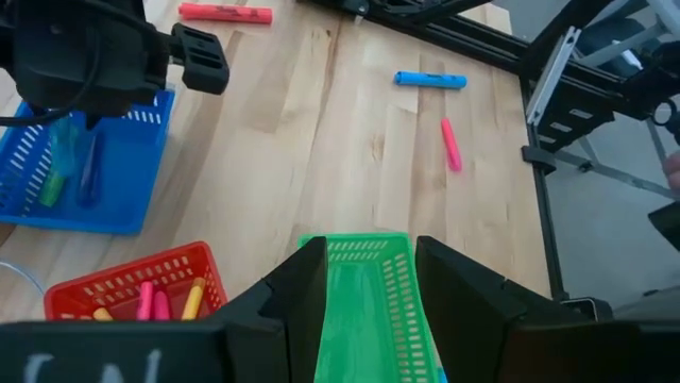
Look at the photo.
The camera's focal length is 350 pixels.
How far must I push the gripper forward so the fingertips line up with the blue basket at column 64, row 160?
Close to 214 millimeters.

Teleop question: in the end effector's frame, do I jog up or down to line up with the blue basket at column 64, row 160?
Move the gripper down.

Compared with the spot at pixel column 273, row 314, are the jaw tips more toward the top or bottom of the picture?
The jaw tips are closer to the top edge than the spot at pixel column 273, row 314.

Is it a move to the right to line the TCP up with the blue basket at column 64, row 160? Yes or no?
No

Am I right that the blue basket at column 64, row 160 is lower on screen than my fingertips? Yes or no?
No.

